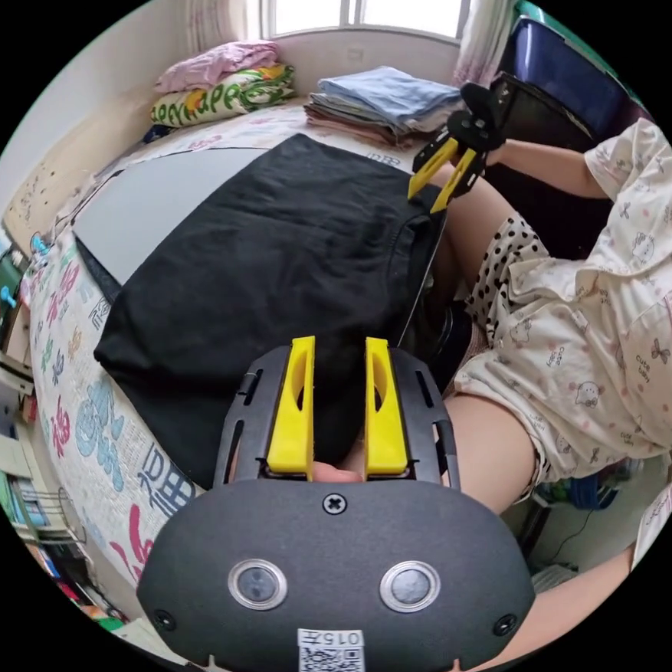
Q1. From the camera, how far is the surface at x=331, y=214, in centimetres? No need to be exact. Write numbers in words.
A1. thirty-seven centimetres

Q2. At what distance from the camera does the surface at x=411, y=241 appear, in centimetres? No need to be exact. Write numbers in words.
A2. thirty-four centimetres

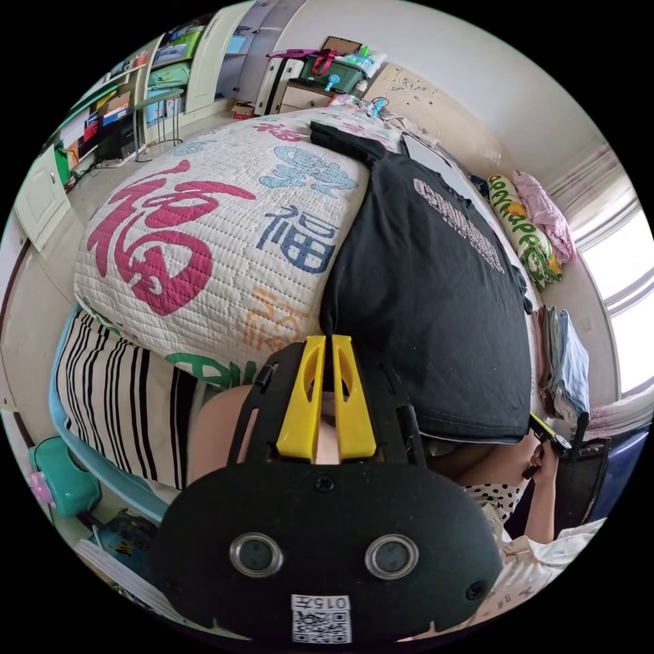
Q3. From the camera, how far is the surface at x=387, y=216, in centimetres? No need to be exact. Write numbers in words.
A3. thirty-one centimetres

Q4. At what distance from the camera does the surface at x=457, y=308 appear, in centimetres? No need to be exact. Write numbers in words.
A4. thirty centimetres

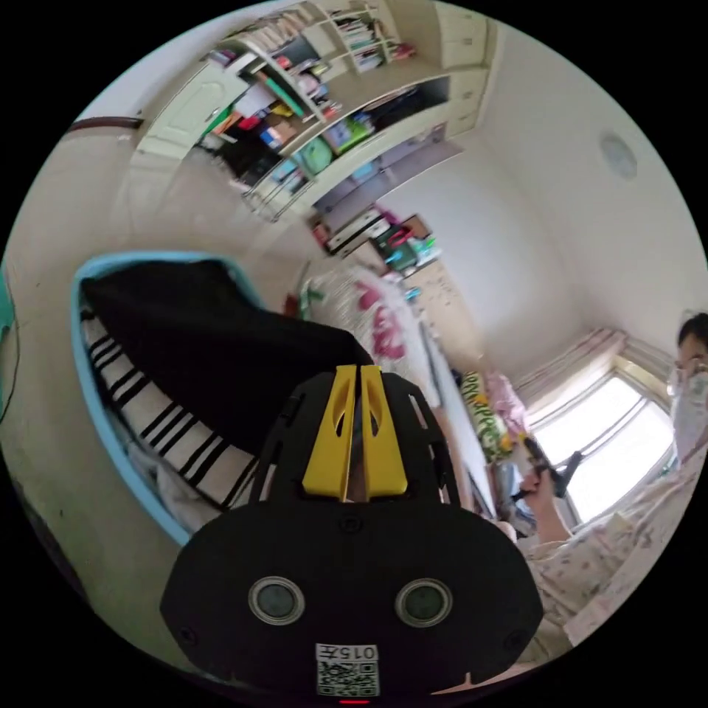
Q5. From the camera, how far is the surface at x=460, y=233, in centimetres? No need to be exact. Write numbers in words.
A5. two hundred forty-eight centimetres

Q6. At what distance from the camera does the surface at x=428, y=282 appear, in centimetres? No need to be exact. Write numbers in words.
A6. two hundred ninety-three centimetres

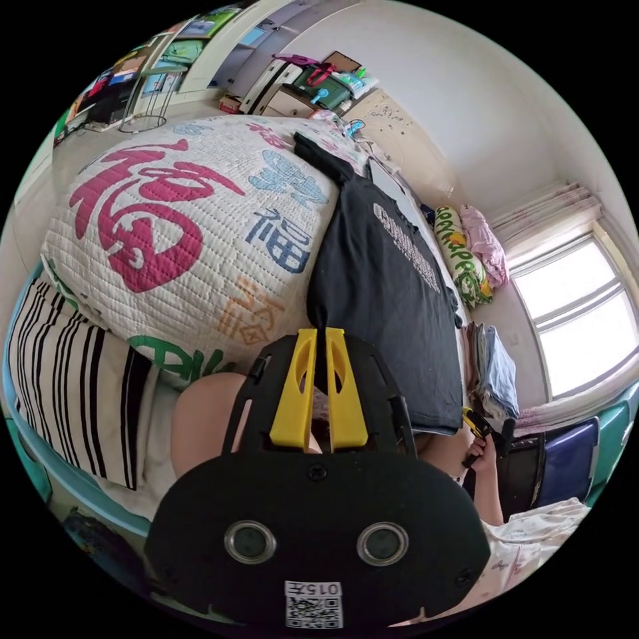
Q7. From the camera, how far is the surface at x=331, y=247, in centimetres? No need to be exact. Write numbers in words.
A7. thirty centimetres

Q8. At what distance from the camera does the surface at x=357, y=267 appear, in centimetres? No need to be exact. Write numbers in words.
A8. thirty-four centimetres

